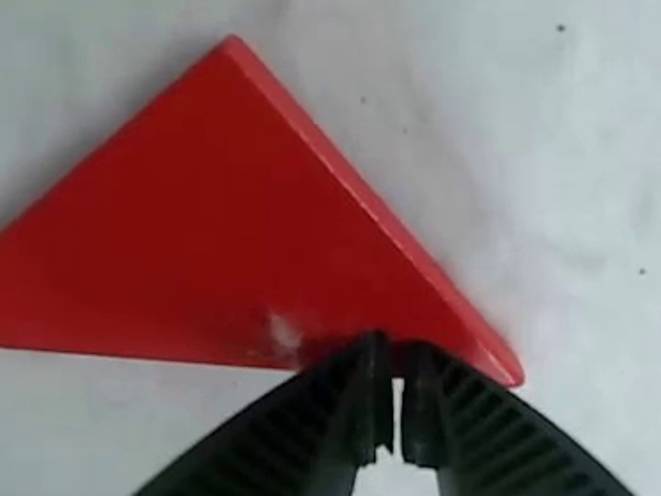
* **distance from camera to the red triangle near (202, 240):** 116mm
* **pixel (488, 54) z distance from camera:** 114mm
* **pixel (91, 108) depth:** 119mm
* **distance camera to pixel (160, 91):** 118mm
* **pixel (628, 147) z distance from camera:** 117mm
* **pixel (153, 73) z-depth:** 117mm
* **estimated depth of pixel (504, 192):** 120mm
